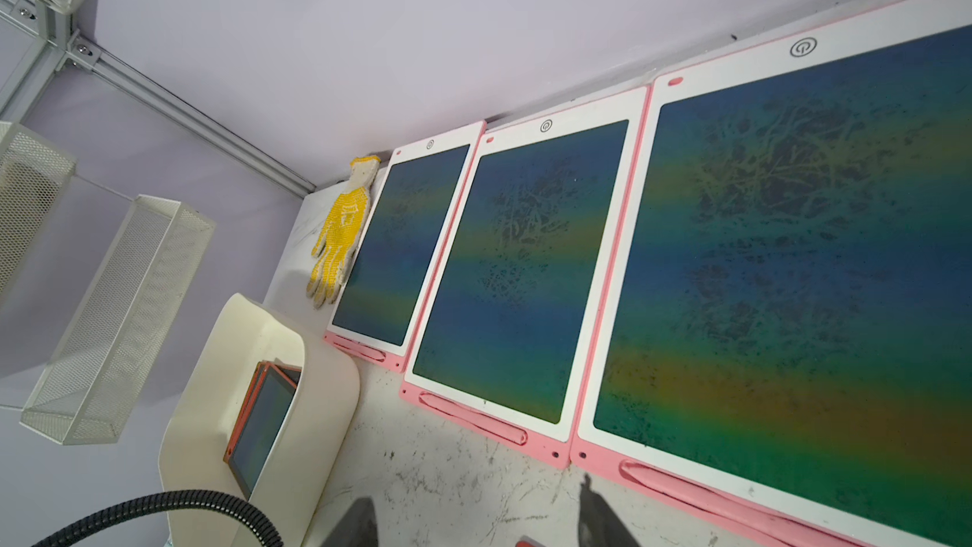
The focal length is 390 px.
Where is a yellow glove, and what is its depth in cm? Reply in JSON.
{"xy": [334, 248], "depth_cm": 60.2}
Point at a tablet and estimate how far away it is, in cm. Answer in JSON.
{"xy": [376, 311], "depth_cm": 46.9}
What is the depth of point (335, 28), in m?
0.439
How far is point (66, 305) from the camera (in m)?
0.586
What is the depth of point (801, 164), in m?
0.226
